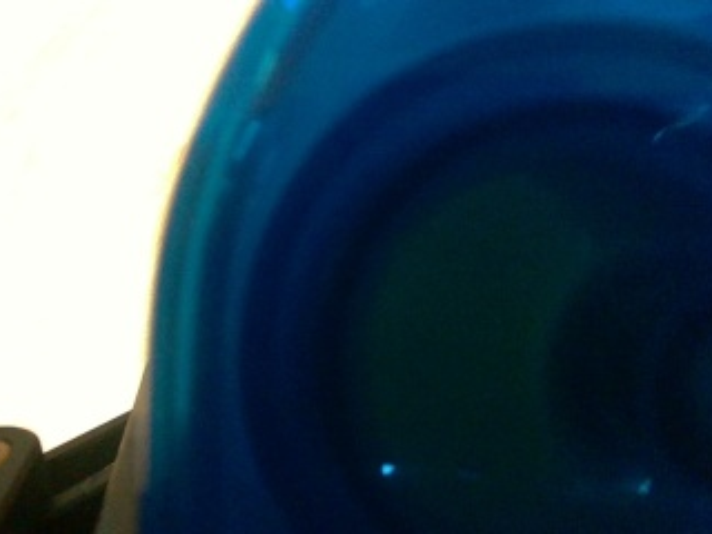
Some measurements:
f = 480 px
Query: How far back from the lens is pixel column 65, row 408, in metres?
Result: Around 0.203m.
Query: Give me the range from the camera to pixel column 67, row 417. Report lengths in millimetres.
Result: 202mm.
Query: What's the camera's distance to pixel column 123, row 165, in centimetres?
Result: Roughly 21.7cm.
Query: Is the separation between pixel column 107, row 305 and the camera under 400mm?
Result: Yes
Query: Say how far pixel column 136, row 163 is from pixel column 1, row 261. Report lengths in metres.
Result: About 0.076m.
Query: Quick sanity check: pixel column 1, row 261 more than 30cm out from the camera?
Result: No
